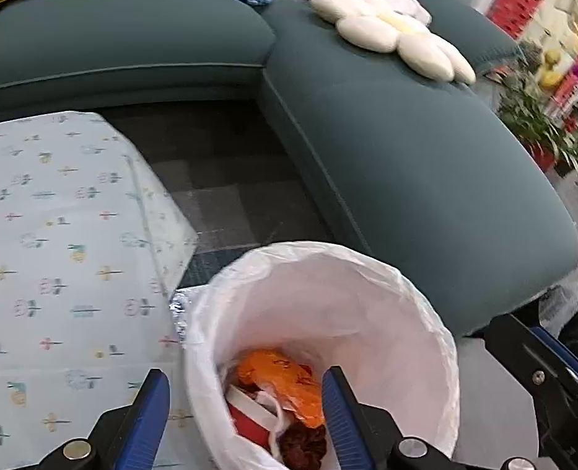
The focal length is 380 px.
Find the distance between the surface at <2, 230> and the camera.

Approx. 282 mm.

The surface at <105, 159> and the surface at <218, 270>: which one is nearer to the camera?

The surface at <105, 159>.

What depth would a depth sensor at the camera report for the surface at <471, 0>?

Approx. 1330 mm.

